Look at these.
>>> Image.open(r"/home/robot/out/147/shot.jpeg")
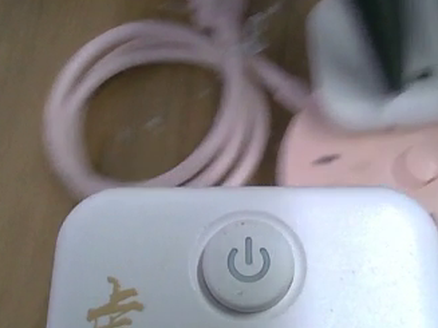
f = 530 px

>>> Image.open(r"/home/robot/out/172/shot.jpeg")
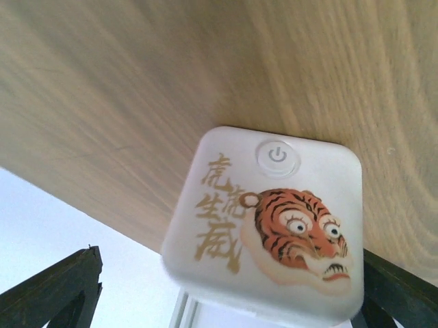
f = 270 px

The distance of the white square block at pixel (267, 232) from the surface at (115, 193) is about 15.6cm.
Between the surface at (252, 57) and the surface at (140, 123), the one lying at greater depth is the surface at (140, 123).
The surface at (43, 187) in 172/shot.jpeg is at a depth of 24.1cm.
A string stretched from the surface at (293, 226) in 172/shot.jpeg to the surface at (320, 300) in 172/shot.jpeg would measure 2.0cm.
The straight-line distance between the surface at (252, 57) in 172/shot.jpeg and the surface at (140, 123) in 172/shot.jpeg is 6.1cm.
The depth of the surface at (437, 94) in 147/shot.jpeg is 17.6cm.
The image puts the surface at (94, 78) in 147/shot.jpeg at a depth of 26.7cm.
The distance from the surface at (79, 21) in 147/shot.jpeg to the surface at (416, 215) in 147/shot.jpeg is 25.8cm.
